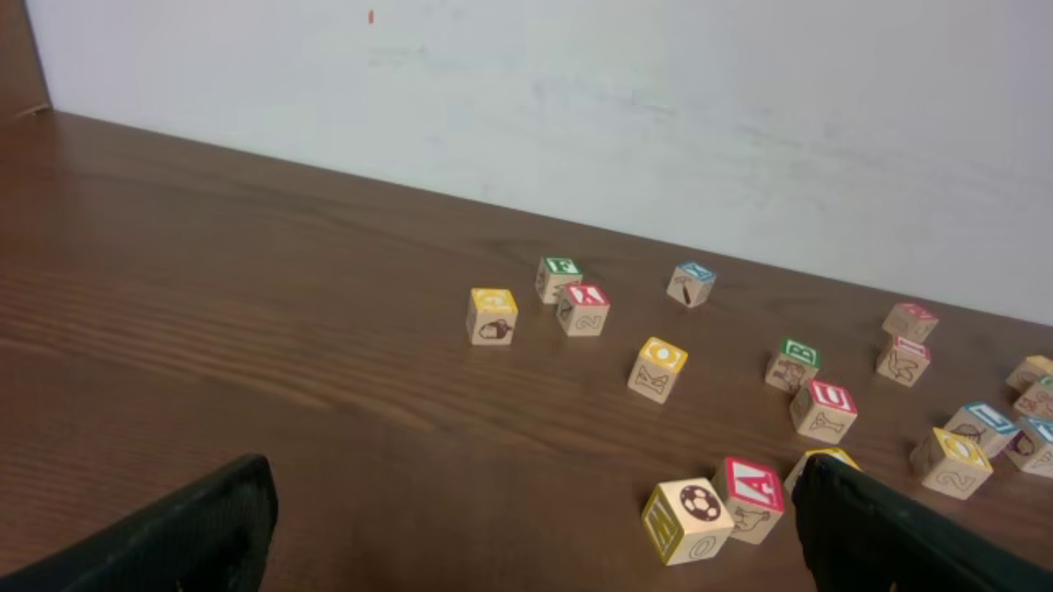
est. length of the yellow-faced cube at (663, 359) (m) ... 0.041
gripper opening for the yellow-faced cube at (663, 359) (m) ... 0.028
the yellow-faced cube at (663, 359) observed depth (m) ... 0.371
